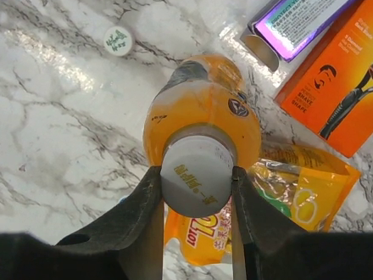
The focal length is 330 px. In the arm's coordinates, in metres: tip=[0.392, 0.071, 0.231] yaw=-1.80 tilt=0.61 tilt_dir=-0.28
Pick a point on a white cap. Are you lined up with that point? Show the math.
White cap: pixel (195, 183)
Where the gripper would land, going straight down: (200, 173)
Gap right in the image ≈ -0.002 m
Gap up in the image ≈ 0.001 m
Image right, in the arm's axes = (cos(yaw), sin(yaw)) = (cos(-1.80), sin(-1.80)) = (-0.227, -0.974)
Image up, in the arm's axes = (-sin(yaw), cos(yaw)) = (0.974, -0.227)
Move = gap right × image right + gap up × image up = -0.002 × (-0.227, -0.974) + 0.001 × (0.974, -0.227) = (0.001, 0.002) m
Goal = tip + move = (0.392, 0.071) + (0.001, 0.002) = (0.393, 0.073) m
Distance to move = √(0.001² + 0.002²) = 0.002 m
Lined up (within 0.02 m)? 0.002 < 0.02, so yes
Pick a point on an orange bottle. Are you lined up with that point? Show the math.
Orange bottle: pixel (199, 107)
Where the gripper would land, going straight down: (200, 173)
Gap right in the image ≈ 0.000 m
Gap up in the image ≈ 0.027 m
Image right, in the arm's axes = (cos(yaw), sin(yaw)) = (cos(-1.80), sin(-1.80)) = (-0.227, -0.974)
Image up, in the arm's axes = (-sin(yaw), cos(yaw)) = (0.974, -0.227)
Move = gap right × image right + gap up × image up = 0.000 × (-0.227, -0.974) + 0.027 × (0.974, -0.227) = (0.026, -0.006) m
Goal = tip + move = (0.392, 0.071) + (0.026, -0.006) = (0.418, 0.065) m
Distance to move = √(0.026² + (-0.006)²) = 0.027 m
Lined up (within 0.02 m)? 0.027 ≥ 0.02, so no
